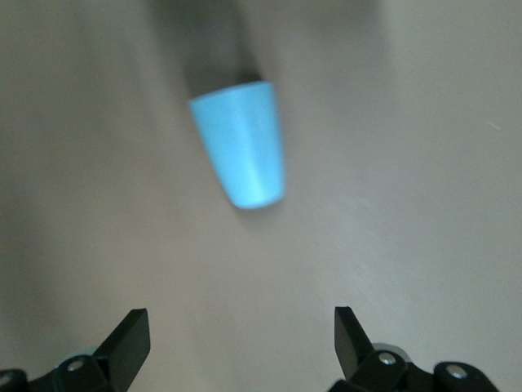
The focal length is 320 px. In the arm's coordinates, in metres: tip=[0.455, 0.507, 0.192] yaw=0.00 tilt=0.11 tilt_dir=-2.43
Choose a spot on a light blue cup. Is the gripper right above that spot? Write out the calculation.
Light blue cup: at (236, 118)
Spot straight below the gripper: (265, 218)
Gap right in the image ≈ -0.017 m
Gap up in the image ≈ 0.104 m
Image right, in the arm's axes = (cos(yaw), sin(yaw)) = (cos(0.00), sin(0.00)) = (1.000, 0.000)
Image up, in the arm's axes = (-sin(yaw), cos(yaw)) = (0.000, 1.000)
Move = gap right * image right + gap up * image up = -0.017 * (1.000, 0.000) + 0.104 * (0.000, 1.000) = (-0.017, 0.104) m
Target = tip + move = (0.455, 0.507) + (-0.017, 0.104) = (0.438, 0.611) m
Distance to move = sqrt((-0.017)^2 + 0.104^2) = 0.105 m
Lined up (within 0.02 m)? 0.105 >= 0.02, so no
